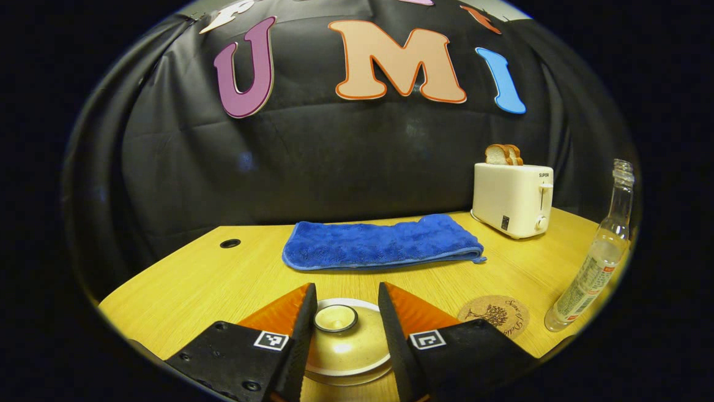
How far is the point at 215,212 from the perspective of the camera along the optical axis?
1.582 feet

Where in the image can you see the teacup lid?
(343, 343)

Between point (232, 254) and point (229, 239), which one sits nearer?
point (232, 254)

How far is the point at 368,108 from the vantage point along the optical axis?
15.86 inches

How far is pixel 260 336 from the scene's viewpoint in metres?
0.06

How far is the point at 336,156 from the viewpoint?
0.45 metres

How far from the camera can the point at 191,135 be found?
39.5cm

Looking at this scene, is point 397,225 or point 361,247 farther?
point 397,225

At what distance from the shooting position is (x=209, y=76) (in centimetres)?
34.0

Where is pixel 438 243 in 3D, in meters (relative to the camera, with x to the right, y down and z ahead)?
(0.128, 0.075, 0.283)

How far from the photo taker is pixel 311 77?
1.206 feet

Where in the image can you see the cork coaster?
[495,315]

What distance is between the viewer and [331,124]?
0.42 meters

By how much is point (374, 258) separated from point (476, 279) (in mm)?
157

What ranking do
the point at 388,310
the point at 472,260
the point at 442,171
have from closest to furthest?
the point at 388,310, the point at 472,260, the point at 442,171

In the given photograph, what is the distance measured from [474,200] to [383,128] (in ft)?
1.03

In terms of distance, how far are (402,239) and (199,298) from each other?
13.35 inches

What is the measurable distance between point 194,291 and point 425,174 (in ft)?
1.80

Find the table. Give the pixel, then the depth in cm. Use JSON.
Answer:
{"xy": [201, 288], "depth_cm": 20.1}

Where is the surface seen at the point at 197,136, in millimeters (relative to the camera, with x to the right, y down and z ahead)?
(-463, -217, 402)

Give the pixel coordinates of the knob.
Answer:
(334, 318)
